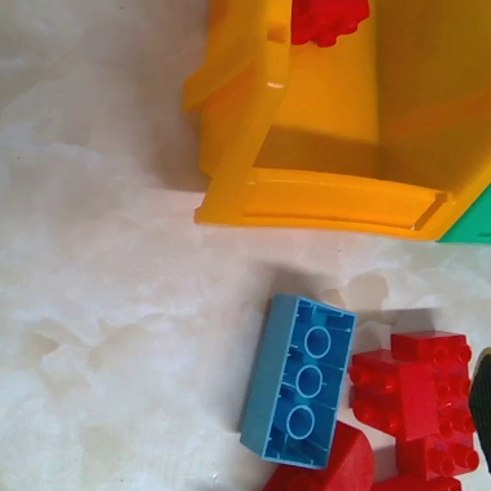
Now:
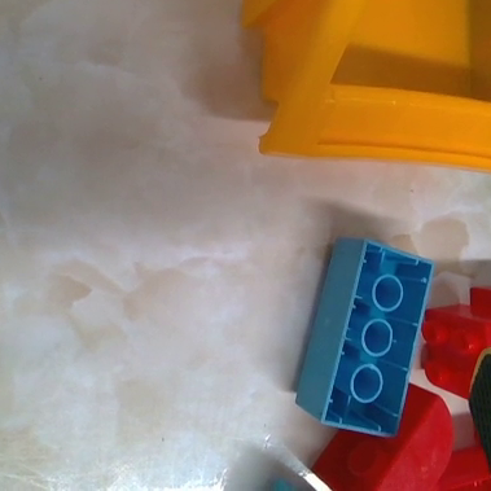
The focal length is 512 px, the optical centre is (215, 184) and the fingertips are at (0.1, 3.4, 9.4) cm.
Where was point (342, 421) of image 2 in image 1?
[280, 457]
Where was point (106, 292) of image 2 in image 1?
[73, 346]
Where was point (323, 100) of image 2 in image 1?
[246, 182]
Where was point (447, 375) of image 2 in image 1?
[370, 412]
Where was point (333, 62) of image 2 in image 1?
[255, 150]
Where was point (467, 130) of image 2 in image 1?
[374, 204]
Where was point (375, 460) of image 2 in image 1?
[308, 490]
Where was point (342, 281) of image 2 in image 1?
[279, 332]
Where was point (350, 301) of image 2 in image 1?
[286, 349]
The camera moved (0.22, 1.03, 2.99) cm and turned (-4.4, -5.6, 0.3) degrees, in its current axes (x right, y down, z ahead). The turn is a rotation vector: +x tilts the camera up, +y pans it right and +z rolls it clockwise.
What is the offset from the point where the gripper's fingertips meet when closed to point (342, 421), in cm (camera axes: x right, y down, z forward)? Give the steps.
Match in image 1: (280, 457)
Lens distortion: small, but the shift is too small to rely on once the turn is undone
Depth ≈ 17.2 cm
Right of the camera = (x − centre x) × depth ÷ focal length = (342 − 215) × 17.2 ÷ 512 = 4.3 cm
Down from the camera = (y − centre y) × depth ÷ focal length = (421 − 184) × 17.2 ÷ 512 = 8.0 cm
From the fingertips = (right, down, depth) − fingertips = (4.3, 8.0, 17.2) − (0.1, 3.4, 9.4) = (4.2, 4.6, 7.8) cm
Would closing now pinch that exact spot? no
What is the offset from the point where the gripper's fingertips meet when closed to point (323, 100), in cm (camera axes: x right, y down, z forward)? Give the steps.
Match in image 1: (246, 182)
Lens distortion: small
With the camera's turn undone = (246, 182) rotated by (4.4, 5.6, -0.3) degrees = (297, 142)
Shift in y = 142 − 100 = 42 px
Pixels from centre = 142 − 184 = -42 px
Depth = (focal length × move down − pixels from centre × move ahead) ÷ shift = (512 × 1.03 − (-42) × 2.99) ÷ 42 = (527.36 − (-125.58)) ÷ 42 = 652.94 ÷ 42 = 15.5 cm
Right of the camera = (x − centre x) × depth ÷ focal length = (323 − 215) × 15.5 ÷ 512 = 3.3 cm
Down from the camera = (y − centre y) × depth ÷ focal length = (100 − 184) × 15.5 ÷ 512 = -2.5 cm
From the fingertips = (right, down, depth) − fingertips = (3.3, -2.5, 15.5) − (0.1, 3.4, 9.4) = (3.2, -5.9, 6.1) cm
Would closing now pinch that exact spot? no
